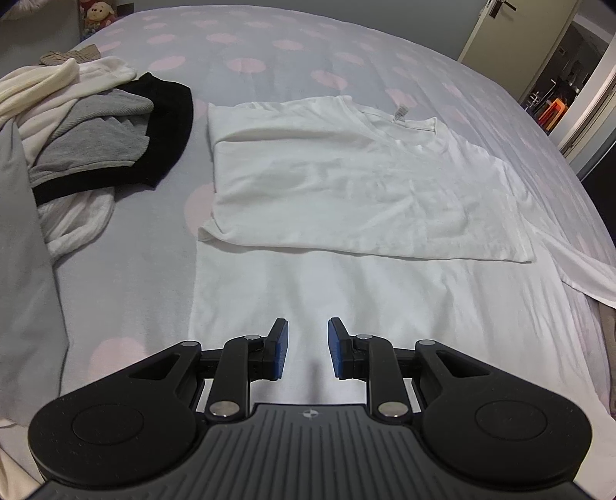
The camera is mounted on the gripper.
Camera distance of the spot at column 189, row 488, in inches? About 1.4 inches.
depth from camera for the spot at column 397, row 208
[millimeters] 291 millimeters from the camera.
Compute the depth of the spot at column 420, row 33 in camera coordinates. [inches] 51.2 inches.
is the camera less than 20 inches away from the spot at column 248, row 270 Yes
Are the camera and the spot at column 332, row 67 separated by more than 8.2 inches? Yes
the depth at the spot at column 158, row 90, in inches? About 12.0 inches.
